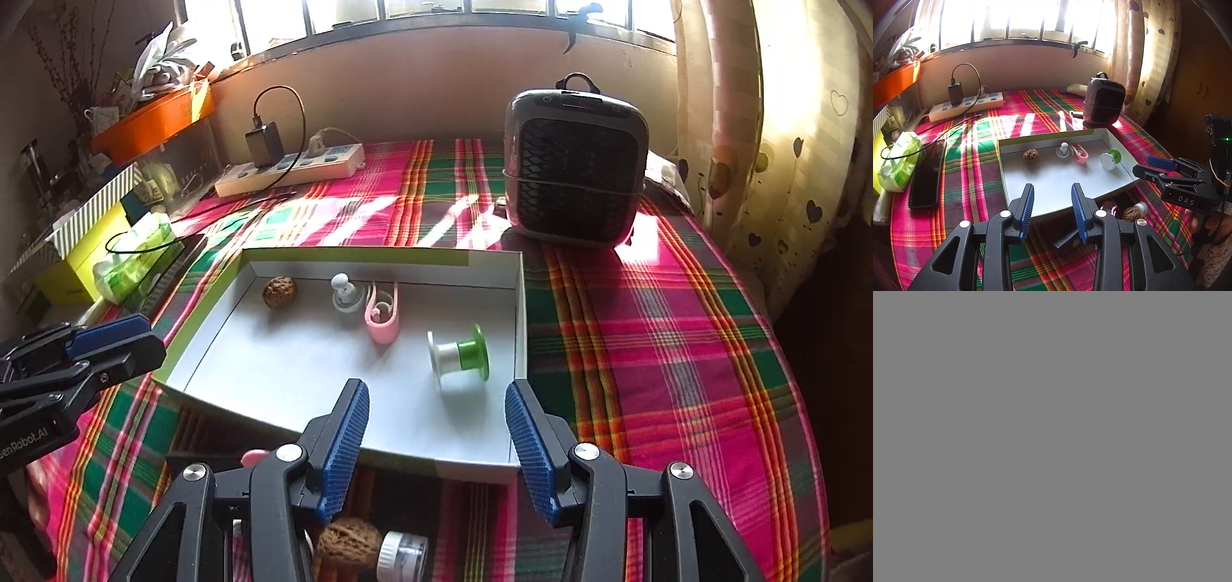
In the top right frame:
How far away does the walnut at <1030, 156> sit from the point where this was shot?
approximately 230 millimetres
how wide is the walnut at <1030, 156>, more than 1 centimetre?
yes
